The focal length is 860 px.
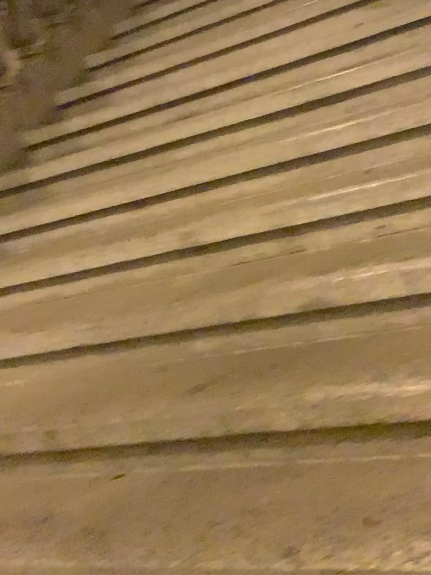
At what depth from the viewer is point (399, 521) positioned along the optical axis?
1.53 meters

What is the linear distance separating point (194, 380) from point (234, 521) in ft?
1.61

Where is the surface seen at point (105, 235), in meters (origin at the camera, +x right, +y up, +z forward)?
(-0.38, 0.18, 3.00)

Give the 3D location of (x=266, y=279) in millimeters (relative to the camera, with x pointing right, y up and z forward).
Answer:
(138, 21, 2324)

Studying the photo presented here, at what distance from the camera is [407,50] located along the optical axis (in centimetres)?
284

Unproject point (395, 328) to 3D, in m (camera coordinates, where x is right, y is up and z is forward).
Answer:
(0.40, -0.09, 1.94)

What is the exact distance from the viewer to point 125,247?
287 centimetres

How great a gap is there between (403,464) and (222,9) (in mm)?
2961

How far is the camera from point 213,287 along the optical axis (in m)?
2.44

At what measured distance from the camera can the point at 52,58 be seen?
4.28m

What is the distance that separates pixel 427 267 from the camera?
6.50ft

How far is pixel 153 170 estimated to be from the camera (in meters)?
3.17

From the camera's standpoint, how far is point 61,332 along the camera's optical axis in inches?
105

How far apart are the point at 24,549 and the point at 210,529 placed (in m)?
0.49

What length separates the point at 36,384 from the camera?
2.48 m

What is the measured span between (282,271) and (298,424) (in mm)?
539
